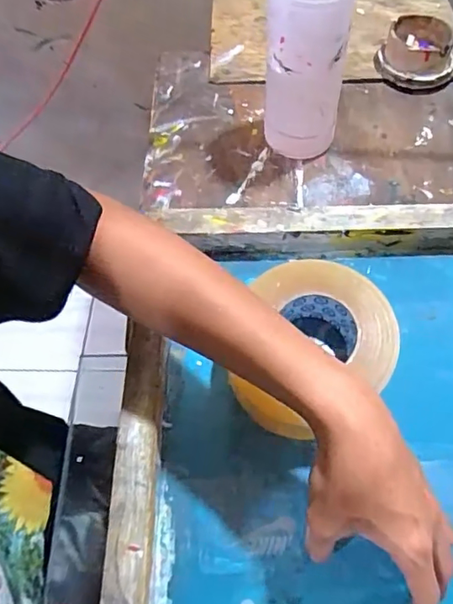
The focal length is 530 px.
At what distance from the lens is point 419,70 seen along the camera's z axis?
0.62 metres

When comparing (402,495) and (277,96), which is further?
(277,96)

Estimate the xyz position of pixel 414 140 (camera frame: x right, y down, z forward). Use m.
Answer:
(0.228, -0.197, 0.602)

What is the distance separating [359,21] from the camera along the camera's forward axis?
0.71 metres

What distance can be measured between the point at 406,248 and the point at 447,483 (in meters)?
0.23

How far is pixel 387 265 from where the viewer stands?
0.52m

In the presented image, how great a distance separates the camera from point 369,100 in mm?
642

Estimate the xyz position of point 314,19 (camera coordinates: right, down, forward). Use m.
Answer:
(0.074, -0.238, 0.416)

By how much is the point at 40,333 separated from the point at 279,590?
96.0 centimetres

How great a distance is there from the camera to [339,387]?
329mm

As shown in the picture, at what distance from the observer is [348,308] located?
450 mm

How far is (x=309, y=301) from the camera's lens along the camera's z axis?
18.64 inches

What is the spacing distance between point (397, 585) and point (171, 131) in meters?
0.51

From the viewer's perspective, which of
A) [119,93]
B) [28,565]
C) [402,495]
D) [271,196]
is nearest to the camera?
[402,495]

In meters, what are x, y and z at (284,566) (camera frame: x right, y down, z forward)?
(0.046, 0.198, 0.417)

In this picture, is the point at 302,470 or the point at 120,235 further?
the point at 302,470

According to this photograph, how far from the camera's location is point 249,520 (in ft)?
1.42

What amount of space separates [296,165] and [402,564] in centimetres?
41.4

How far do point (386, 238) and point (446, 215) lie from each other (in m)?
0.07

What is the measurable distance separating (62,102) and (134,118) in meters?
0.14

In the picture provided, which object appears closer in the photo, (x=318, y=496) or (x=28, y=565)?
(x=318, y=496)

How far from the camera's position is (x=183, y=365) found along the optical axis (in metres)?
0.49

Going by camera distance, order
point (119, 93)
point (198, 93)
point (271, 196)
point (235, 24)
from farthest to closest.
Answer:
point (119, 93), point (235, 24), point (198, 93), point (271, 196)
